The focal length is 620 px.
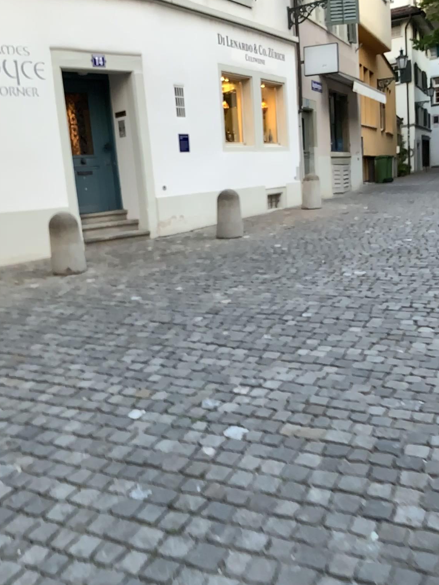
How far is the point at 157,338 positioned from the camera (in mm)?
4185

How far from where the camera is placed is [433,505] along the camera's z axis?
2.18 metres

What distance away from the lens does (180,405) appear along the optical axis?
3155 mm

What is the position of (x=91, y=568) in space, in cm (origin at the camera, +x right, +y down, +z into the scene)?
(-41, 89, 196)

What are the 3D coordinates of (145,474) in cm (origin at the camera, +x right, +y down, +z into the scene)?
(-30, 74, 251)

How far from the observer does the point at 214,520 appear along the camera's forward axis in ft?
7.15

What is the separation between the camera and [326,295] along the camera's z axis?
498 cm

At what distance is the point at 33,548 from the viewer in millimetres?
2075

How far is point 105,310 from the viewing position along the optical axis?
4.94 m

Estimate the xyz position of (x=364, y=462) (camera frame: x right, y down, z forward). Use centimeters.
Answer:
(58, 68, 249)

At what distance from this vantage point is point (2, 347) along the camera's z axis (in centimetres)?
426

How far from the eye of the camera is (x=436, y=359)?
11.7 ft

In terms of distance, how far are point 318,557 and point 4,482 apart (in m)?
1.31

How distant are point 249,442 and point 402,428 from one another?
68 centimetres

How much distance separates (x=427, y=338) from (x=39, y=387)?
2382 millimetres

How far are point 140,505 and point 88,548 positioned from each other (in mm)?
283

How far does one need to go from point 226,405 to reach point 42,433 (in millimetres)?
911
